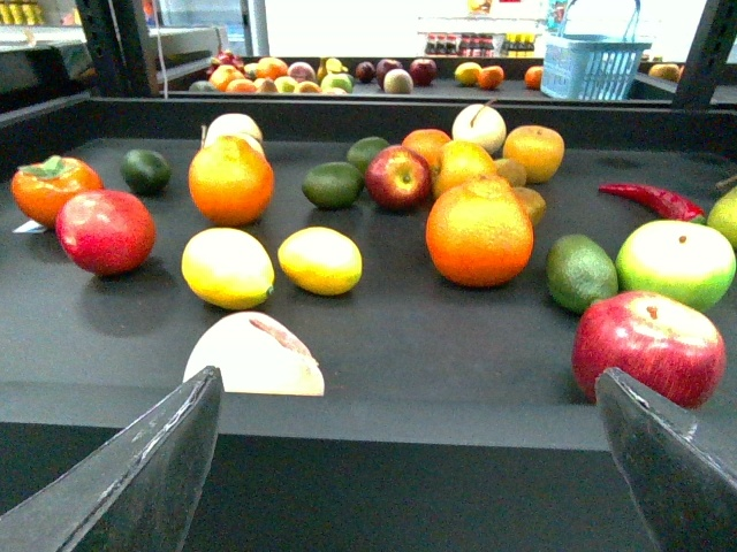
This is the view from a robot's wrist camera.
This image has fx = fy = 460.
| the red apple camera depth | 41.9 cm |
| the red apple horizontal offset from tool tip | Left by 24.9 cm |
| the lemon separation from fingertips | 30.7 cm |
